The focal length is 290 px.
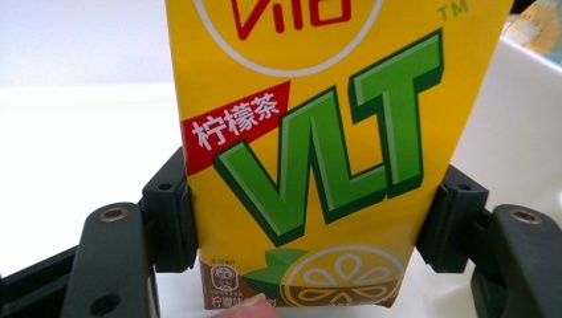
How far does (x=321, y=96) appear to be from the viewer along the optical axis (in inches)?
2.38

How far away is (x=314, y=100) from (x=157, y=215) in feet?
0.158

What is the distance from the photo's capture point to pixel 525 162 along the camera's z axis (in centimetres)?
10.8

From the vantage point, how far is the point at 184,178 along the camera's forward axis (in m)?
0.077

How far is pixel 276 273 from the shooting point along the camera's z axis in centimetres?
8.5

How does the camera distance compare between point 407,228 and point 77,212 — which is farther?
point 77,212

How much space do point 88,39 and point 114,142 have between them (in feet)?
0.238

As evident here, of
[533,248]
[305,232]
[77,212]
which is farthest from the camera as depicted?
[77,212]

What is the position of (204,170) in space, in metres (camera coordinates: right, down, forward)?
(-0.018, 0.003, 0.069)

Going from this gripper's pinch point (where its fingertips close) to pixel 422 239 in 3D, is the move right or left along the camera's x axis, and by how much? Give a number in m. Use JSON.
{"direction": "right", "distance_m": 0.032}

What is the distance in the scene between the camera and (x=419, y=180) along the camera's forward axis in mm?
71

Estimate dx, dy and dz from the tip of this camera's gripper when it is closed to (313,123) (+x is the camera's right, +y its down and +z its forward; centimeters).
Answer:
(-0.3, -1.0, -4.8)

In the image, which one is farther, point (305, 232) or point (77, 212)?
point (77, 212)

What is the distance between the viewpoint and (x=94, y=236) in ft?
0.201

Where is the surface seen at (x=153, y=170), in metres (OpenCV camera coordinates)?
(-0.072, 0.006, 0.160)

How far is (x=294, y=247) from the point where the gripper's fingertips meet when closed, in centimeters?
3.9

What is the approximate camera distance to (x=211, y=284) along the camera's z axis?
0.287ft

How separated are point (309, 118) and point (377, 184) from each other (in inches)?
0.97

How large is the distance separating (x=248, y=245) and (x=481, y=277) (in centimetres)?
5.8

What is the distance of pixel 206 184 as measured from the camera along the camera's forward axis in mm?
71

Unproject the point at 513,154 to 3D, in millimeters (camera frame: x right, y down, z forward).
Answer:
(92, -2, 113)

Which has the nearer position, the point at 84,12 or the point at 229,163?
the point at 229,163

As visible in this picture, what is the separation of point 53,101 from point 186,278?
0.169 metres

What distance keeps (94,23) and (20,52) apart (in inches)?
2.04

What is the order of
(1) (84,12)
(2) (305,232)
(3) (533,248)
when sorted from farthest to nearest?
(1) (84,12)
(2) (305,232)
(3) (533,248)

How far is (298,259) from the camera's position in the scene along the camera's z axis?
0.082 metres

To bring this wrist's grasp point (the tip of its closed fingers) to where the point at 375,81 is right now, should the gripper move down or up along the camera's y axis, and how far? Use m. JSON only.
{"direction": "up", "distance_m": 0.018}
